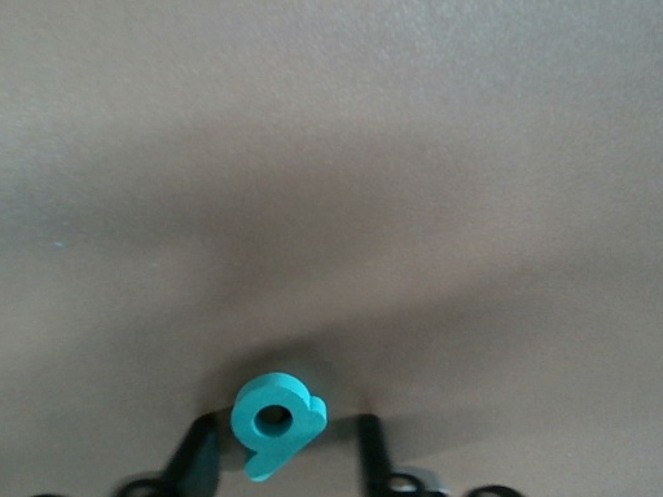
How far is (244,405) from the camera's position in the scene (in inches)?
5.62

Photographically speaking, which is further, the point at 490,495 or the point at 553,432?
the point at 553,432

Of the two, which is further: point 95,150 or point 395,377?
point 395,377

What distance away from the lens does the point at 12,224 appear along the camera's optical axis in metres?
0.13

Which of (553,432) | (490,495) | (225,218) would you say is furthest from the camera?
(553,432)

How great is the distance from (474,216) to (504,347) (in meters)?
0.04

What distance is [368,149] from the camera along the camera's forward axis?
130 mm

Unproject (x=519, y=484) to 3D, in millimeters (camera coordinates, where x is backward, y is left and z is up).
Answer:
(-162, -61, -77)

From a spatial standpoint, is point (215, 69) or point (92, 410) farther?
point (92, 410)

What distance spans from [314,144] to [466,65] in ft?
0.14

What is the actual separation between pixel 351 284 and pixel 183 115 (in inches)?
2.47

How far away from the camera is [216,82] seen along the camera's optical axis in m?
0.12

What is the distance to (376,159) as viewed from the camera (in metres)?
0.13

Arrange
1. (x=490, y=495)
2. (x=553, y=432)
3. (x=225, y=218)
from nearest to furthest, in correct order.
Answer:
1. (x=490, y=495)
2. (x=225, y=218)
3. (x=553, y=432)

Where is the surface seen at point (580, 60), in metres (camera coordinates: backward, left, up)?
(-0.125, -0.062, 0.047)

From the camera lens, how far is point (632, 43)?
0.12 metres

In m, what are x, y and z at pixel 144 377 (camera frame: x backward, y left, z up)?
(-0.146, 0.055, -0.038)

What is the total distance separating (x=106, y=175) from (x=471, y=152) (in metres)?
0.10

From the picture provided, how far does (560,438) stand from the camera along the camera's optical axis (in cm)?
15.7

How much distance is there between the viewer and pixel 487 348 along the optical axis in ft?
0.48

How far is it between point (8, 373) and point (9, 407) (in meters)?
0.01

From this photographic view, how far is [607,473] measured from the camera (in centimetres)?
16.2

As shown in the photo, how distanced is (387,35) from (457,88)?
22mm
